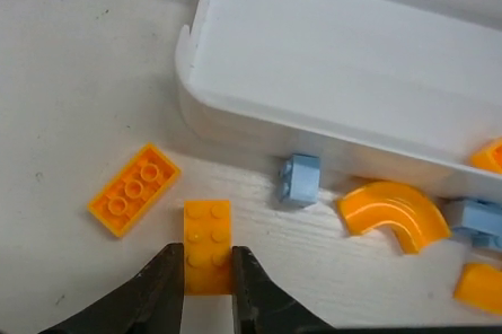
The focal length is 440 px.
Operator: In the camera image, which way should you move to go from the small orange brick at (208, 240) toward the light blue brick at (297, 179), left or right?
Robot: right
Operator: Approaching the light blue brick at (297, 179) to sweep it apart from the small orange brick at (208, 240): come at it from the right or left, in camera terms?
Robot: left
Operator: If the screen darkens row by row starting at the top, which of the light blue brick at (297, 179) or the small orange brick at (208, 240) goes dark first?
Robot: the light blue brick
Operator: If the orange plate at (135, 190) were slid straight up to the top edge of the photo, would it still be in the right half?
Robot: no
